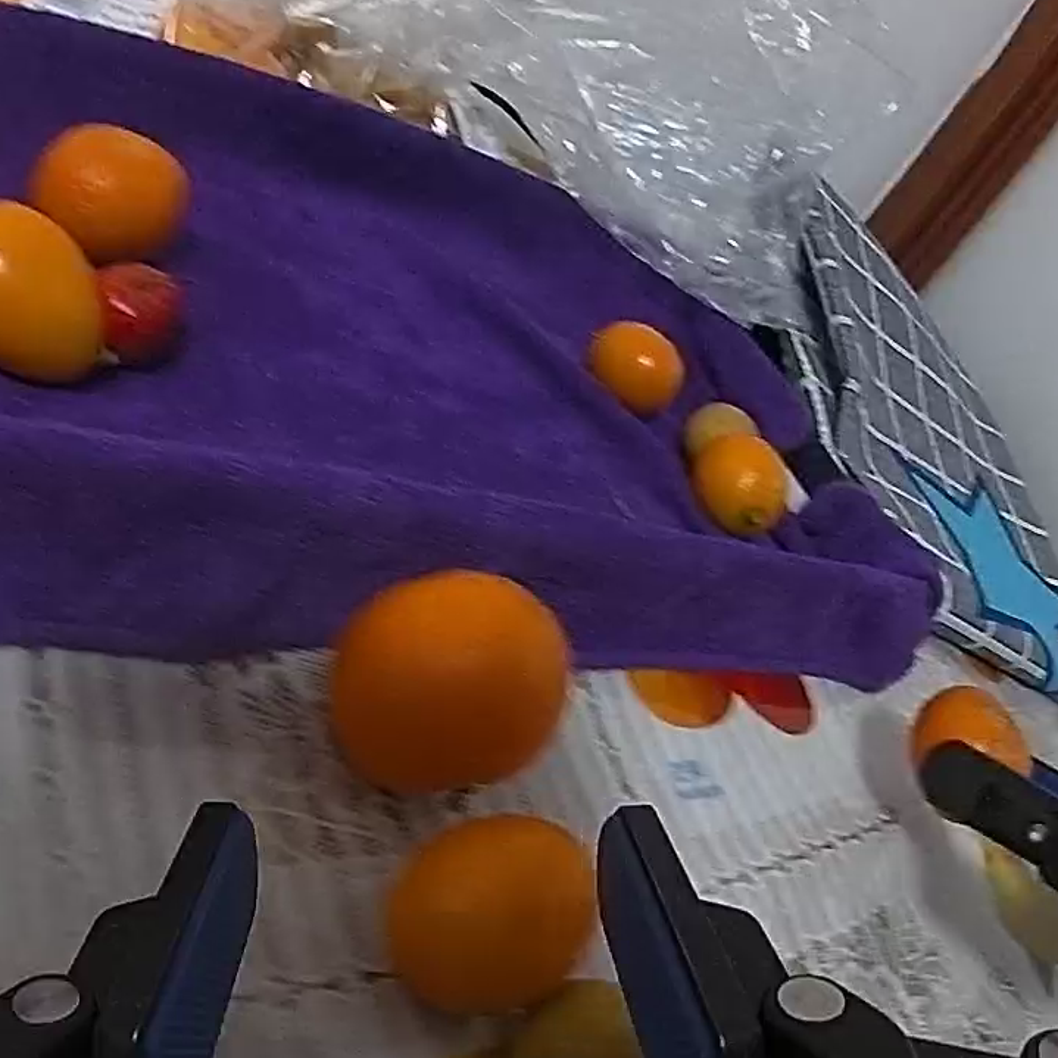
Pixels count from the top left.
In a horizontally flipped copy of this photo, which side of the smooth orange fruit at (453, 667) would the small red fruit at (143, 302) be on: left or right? right
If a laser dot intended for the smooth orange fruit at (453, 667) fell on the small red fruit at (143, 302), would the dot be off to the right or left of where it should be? left
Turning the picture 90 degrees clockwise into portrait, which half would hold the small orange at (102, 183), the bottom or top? top
